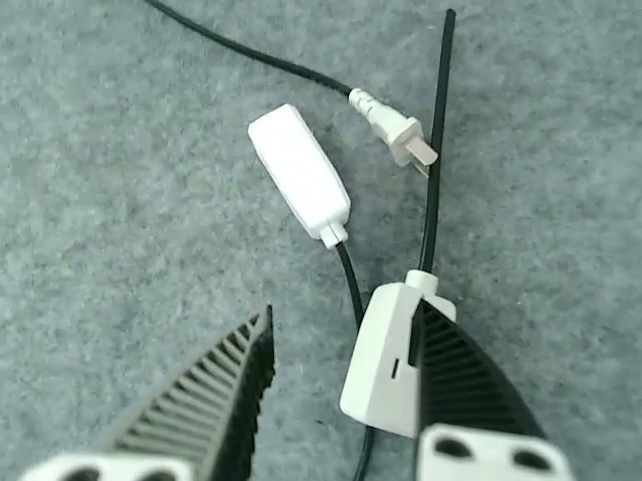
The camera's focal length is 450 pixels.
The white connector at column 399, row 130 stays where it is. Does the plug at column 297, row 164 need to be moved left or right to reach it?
right
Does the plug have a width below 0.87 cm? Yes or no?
No.
